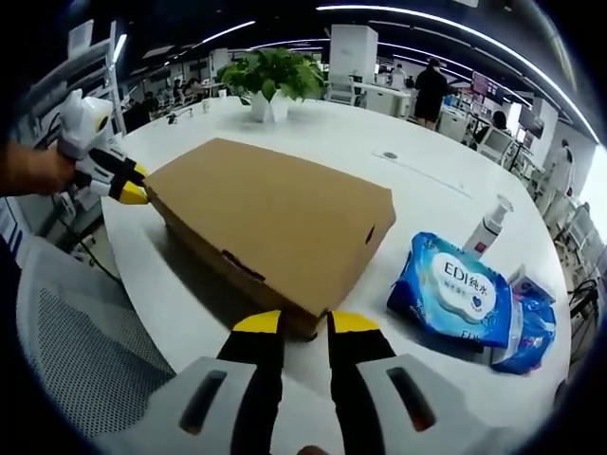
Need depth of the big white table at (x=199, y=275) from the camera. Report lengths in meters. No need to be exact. 0.22 m
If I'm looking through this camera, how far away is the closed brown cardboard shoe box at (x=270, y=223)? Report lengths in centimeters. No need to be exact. 15 cm
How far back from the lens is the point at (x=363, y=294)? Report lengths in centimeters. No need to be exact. 21 cm
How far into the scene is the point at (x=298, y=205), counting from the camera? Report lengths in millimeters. 170 mm
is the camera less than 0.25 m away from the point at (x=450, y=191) no
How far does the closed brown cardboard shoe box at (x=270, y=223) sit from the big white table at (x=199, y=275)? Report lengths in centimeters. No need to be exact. 14 cm
